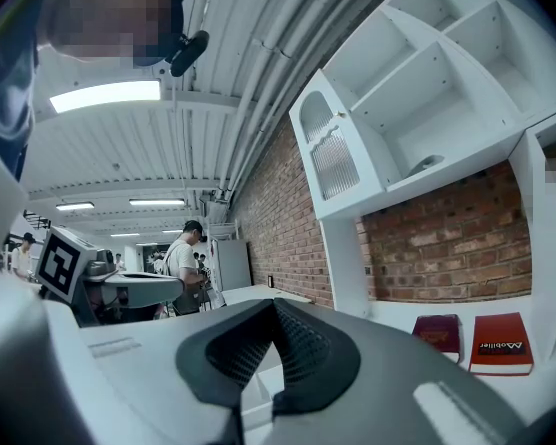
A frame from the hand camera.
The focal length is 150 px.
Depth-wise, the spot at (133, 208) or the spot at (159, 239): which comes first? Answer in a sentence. Between the spot at (133, 208) and the spot at (159, 239), the one that comes first in depth is the spot at (133, 208).
